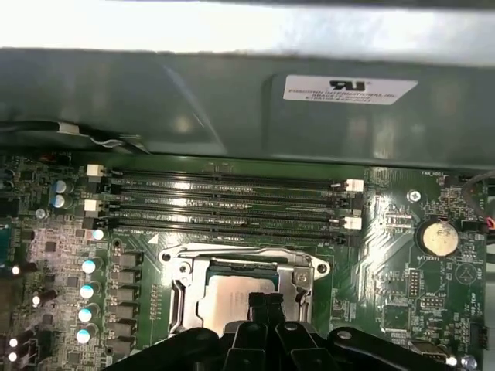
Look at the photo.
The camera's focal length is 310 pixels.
> When the coin battery is moved to the silver cpu cover at pixel [183, 287], does it go right or left in the photo?
left
> At a 0.01 meters opening, is the coin battery too wide for the gripper fingers? Yes or no?
yes
